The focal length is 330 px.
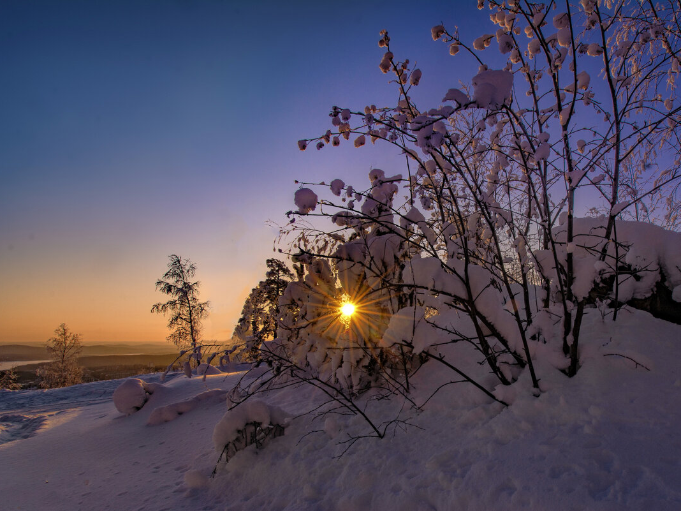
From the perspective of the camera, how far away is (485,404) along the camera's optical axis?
224cm

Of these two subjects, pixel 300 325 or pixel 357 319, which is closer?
pixel 357 319

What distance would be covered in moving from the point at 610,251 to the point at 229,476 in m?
3.55

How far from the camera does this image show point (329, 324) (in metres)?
3.46

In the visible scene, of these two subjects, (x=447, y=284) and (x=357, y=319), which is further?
(x=357, y=319)

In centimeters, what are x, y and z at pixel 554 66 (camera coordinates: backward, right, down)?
(-210, 140, -123)

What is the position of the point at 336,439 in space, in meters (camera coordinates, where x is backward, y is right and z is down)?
(-2.62, -0.02, 1.44)

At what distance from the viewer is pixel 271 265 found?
28.4 feet

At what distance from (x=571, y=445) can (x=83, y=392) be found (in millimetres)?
11686

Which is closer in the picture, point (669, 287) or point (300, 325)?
point (669, 287)

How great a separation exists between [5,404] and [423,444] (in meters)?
11.2

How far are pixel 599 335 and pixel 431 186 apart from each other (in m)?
1.72

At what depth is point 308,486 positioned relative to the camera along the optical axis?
2136 millimetres

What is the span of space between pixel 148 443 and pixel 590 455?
456 cm

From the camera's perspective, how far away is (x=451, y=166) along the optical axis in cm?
251

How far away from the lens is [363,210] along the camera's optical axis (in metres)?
2.79

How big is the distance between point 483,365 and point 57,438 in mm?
5945

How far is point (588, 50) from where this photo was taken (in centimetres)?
214

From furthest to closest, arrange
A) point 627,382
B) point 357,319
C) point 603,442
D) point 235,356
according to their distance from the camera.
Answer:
1. point 235,356
2. point 357,319
3. point 627,382
4. point 603,442

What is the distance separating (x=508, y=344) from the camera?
213 cm

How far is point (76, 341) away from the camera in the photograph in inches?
1030

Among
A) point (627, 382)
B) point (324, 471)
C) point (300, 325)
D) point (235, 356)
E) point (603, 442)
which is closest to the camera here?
point (603, 442)

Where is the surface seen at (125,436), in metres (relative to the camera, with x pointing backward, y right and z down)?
(-4.61, -2.87, 2.43)
